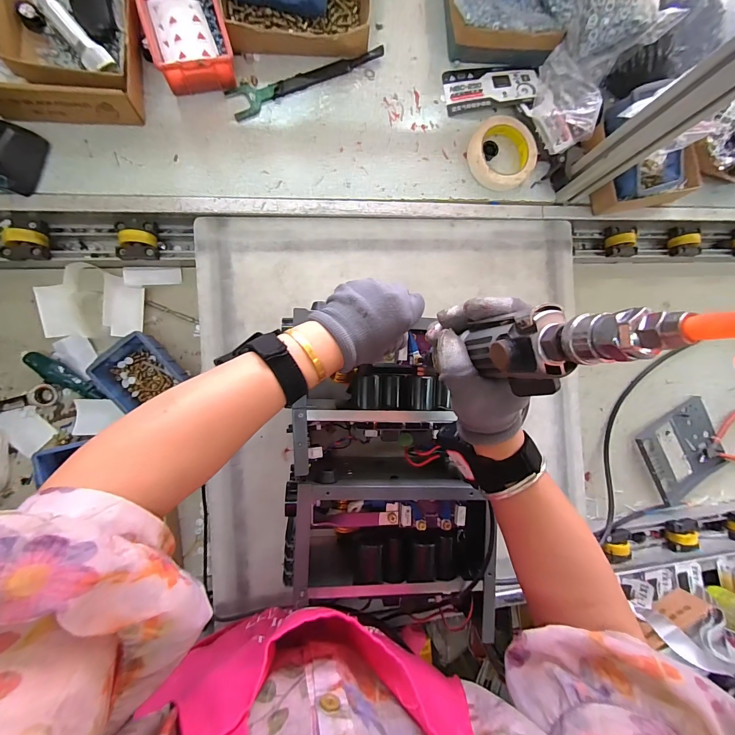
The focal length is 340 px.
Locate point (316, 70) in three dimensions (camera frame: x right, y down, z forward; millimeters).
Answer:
(-76, -440, 509)

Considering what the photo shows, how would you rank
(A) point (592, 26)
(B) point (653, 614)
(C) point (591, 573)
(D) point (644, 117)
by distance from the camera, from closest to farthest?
1. (C) point (591, 573)
2. (D) point (644, 117)
3. (A) point (592, 26)
4. (B) point (653, 614)

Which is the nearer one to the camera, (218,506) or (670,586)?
(218,506)

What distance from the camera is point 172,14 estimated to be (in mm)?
451

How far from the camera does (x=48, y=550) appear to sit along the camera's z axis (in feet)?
0.474

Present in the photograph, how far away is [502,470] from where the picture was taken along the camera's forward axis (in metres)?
0.289

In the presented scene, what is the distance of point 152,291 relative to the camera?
53.7 centimetres

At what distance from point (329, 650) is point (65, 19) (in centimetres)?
73.7

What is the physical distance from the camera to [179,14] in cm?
45.3

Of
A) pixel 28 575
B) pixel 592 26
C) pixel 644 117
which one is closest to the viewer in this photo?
pixel 28 575

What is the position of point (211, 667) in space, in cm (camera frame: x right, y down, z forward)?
(-12.2, 23.4, 26.9)

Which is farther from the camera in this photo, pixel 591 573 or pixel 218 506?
pixel 218 506

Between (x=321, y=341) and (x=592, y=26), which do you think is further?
(x=592, y=26)

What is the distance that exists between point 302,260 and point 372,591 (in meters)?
0.451

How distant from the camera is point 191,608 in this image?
0.179m

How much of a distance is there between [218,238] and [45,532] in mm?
434

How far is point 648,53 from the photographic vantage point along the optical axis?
1.679 feet

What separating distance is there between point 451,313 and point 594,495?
2.021ft

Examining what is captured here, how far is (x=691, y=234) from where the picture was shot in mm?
640

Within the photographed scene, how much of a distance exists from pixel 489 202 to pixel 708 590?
76.8 centimetres

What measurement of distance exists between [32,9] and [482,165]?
608mm

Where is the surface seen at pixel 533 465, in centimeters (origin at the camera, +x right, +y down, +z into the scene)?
(13.5, 8.0, 27.9)

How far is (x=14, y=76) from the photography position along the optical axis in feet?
1.401
